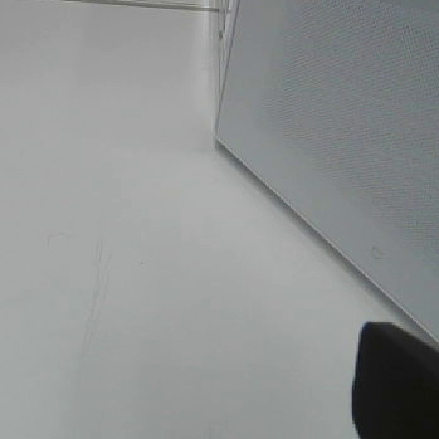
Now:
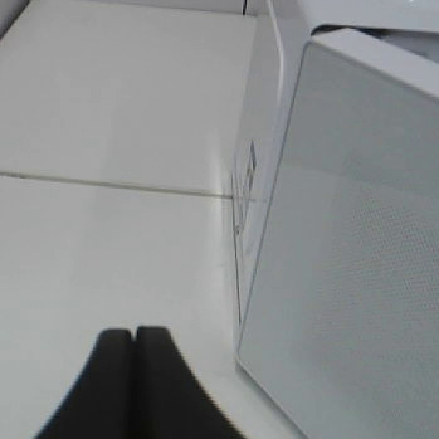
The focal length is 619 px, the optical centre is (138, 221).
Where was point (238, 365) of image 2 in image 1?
[217, 142]
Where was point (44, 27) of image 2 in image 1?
out of view
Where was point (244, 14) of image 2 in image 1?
out of view
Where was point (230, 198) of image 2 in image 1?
[217, 10]
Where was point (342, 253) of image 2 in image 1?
[298, 23]
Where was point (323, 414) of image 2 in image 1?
[282, 169]
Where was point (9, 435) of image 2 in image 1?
[29, 197]
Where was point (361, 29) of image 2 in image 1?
out of view
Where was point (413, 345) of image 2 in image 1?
[348, 92]
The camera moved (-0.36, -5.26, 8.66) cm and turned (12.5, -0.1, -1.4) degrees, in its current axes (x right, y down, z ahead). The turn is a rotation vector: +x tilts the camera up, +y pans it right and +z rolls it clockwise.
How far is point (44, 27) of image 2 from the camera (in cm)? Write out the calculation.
In image 1: out of view, so can't triangulate
Estimated depth: about 102.5 cm
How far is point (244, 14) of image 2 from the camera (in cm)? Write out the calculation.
In image 1: out of view, so can't triangulate
Estimated depth: about 112.7 cm
